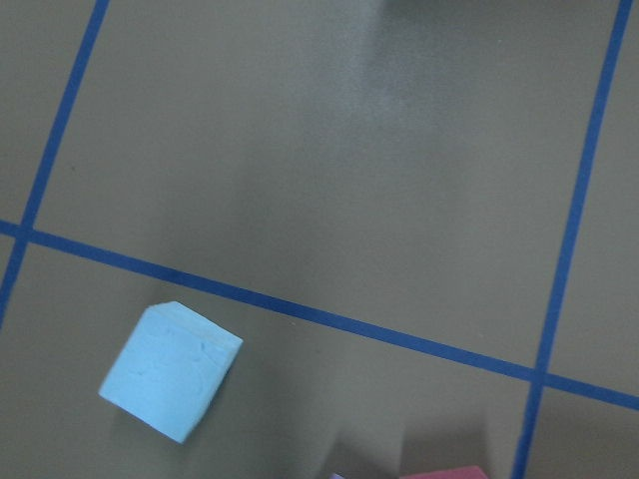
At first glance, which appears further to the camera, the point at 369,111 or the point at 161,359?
the point at 369,111

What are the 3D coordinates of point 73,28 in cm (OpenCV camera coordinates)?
(-19.3, -16.4, 35.9)

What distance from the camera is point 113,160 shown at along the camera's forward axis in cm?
35.1

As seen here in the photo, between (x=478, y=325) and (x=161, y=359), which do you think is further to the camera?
(x=478, y=325)

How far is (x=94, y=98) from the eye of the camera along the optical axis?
0.355 metres

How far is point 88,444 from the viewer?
33.6 cm

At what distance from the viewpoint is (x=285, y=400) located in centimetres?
34.0

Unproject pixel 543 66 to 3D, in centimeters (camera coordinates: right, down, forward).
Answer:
(17.5, -13.4, 35.8)

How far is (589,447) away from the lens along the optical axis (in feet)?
1.113

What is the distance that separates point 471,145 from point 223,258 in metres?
0.209

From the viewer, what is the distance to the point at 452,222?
350mm

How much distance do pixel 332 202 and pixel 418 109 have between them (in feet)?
0.322

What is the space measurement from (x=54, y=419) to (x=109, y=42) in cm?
28.9

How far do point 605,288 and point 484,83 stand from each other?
18.2 cm

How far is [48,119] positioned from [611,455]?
0.494 metres

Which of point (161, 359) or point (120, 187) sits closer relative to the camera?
point (161, 359)

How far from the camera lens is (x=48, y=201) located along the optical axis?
348 mm

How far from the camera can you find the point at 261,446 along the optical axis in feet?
1.107

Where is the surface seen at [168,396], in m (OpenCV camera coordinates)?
(-0.093, 0.097, 0.281)

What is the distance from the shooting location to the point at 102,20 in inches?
14.17

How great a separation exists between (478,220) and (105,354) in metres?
0.297
